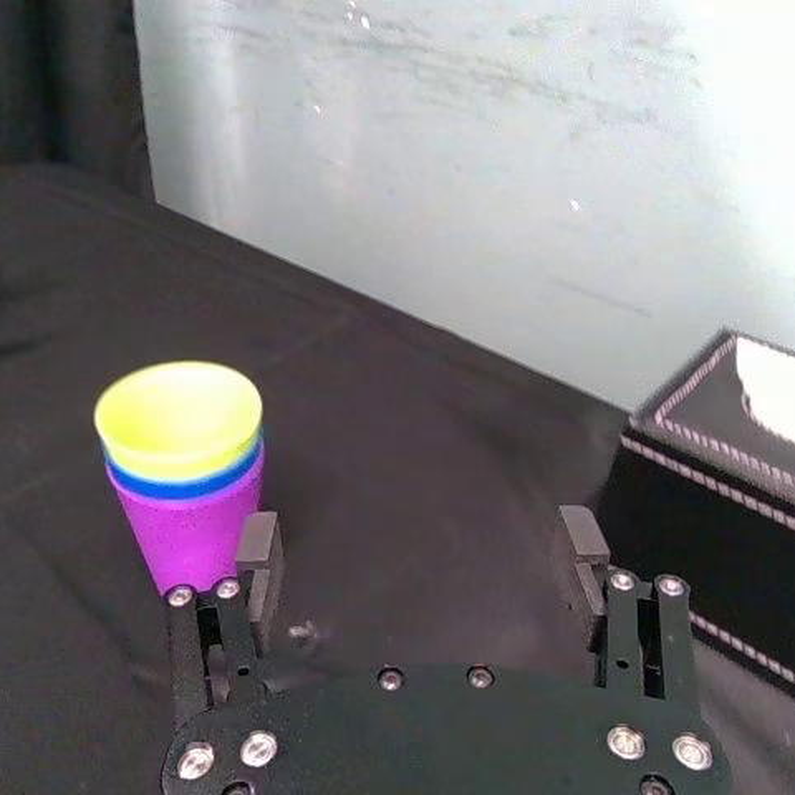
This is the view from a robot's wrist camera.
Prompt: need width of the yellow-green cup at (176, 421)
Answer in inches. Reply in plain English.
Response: The true width of the yellow-green cup at (176, 421) is 2.4 inches.

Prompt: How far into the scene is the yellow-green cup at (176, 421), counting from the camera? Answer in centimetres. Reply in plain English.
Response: Looking through the camera, the yellow-green cup at (176, 421) is about 27.1 centimetres away.

